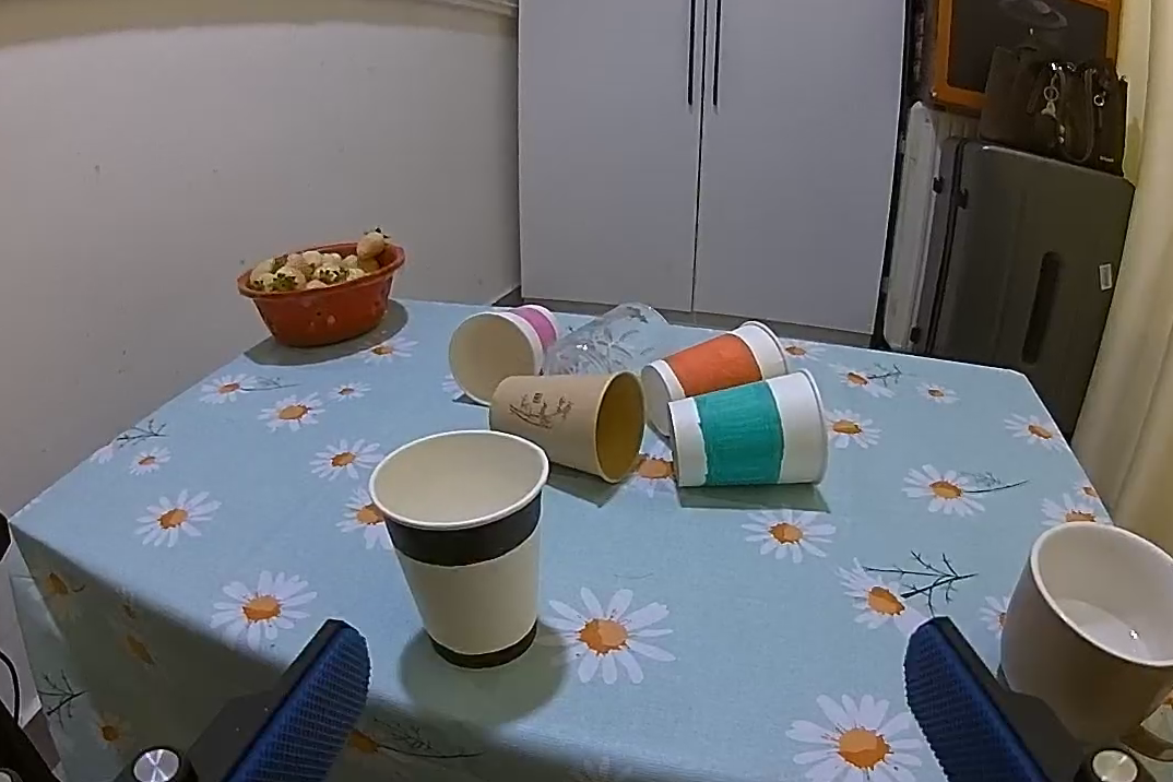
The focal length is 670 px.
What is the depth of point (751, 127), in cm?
158.0
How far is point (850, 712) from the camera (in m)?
0.275
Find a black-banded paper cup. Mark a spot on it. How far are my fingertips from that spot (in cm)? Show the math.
Where the fingertips would meet: at (638, 629), depth ~ 12.9 cm
Black-banded paper cup: at (461, 499), depth ~ 28.7 cm
Ahead = object depth - fingertip depth = 28.7 - 12.9 = 15.8 cm
Right of the fingertips ~ -7.6 cm
Down from the fingertips ~ -1.2 cm
Distance = sqrt(ahead**2 + right**2 + down**2) = sqrt(15.8**2 + (-7.6)**2 + (-1.2)**2) = 17.6 cm
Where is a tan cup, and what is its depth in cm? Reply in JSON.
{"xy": [588, 421], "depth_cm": 40.2}
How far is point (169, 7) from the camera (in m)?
0.597
